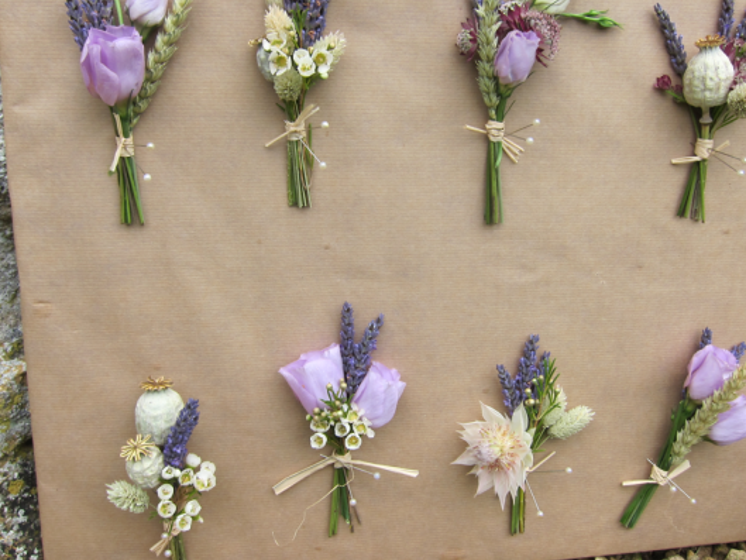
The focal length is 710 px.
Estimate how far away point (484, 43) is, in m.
0.330
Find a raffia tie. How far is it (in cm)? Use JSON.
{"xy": [337, 464], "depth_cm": 35.9}
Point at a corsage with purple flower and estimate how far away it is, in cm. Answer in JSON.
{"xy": [298, 50], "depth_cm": 32.0}
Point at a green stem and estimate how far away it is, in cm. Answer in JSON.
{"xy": [660, 463], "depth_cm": 38.4}
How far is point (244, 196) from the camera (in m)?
0.344
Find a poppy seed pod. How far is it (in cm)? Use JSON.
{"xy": [708, 76], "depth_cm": 34.4}
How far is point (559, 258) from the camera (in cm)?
36.7
